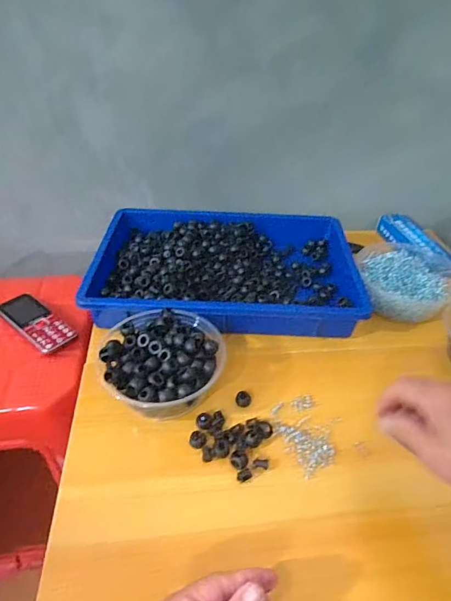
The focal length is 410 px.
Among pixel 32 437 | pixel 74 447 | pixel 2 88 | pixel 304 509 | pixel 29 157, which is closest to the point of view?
pixel 304 509

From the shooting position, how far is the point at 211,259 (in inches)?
24.33

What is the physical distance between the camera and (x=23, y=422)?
507 millimetres

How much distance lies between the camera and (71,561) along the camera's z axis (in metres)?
0.340

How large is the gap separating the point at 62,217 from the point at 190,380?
1.401 feet

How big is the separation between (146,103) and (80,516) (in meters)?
0.543

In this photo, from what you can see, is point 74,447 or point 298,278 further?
point 298,278

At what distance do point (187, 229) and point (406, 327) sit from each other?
0.356 meters

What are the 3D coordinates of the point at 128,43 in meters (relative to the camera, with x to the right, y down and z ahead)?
(-0.133, -0.351, 0.564)

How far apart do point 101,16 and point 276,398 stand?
0.538m

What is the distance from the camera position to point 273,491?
39.4cm

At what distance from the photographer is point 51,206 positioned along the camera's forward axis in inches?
26.76

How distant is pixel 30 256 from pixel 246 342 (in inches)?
17.73

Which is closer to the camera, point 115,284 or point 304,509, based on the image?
point 304,509

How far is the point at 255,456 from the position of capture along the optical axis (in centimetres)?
41.3

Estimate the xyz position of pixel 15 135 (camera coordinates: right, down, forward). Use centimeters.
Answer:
(-31.0, -24.3, 60.9)

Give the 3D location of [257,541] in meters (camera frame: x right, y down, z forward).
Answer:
(0.028, 0.214, 0.367)

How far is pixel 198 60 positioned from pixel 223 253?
272 millimetres

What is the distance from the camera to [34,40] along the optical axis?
549 millimetres

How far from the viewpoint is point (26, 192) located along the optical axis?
2.172 feet

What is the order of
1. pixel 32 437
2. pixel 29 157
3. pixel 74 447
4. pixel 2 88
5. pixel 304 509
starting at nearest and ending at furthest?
pixel 304 509, pixel 74 447, pixel 32 437, pixel 2 88, pixel 29 157

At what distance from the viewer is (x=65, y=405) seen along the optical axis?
0.519 m
